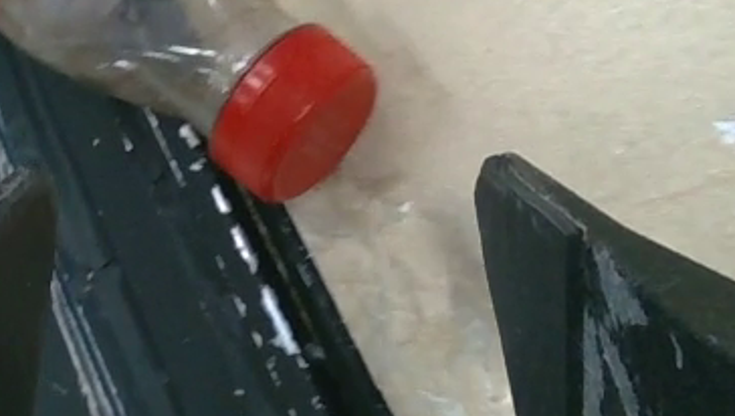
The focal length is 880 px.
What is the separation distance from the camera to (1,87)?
0.259 meters

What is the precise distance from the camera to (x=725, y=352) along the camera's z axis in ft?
0.236

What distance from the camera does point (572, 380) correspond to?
0.337ft

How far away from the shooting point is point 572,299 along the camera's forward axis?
0.332 ft

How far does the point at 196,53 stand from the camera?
19.7cm

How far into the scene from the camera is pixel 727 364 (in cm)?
7.1

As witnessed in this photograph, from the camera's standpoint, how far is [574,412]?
0.102 meters
